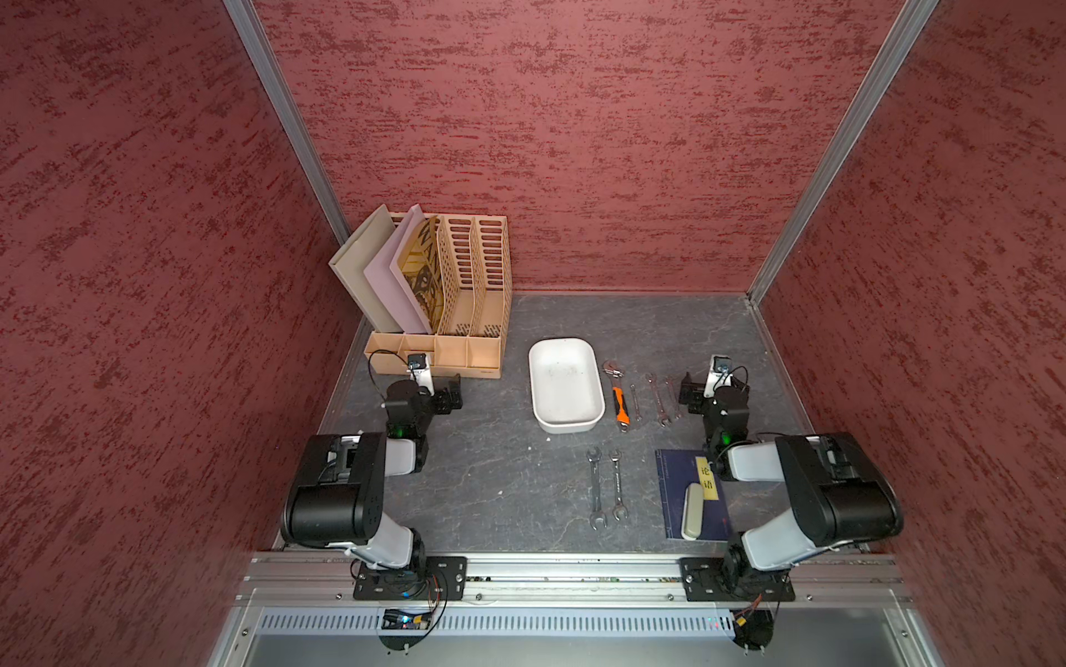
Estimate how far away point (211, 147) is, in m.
0.670
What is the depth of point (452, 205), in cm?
103.4
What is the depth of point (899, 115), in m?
0.769
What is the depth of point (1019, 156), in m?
0.576
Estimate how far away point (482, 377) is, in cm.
102.6
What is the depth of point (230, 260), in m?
0.713
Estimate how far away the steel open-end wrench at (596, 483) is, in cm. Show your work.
Physical span ≈ 15.0 cm
Edge pixels: (594, 447), (597, 519)
Span in the image = √((597 - 594)² + (519 - 447)²) = 72 px
Focal length ≈ 400 px
Depth = focal length · physical span / span in the image = 400 · 15.0 / 72 = 83.3 cm
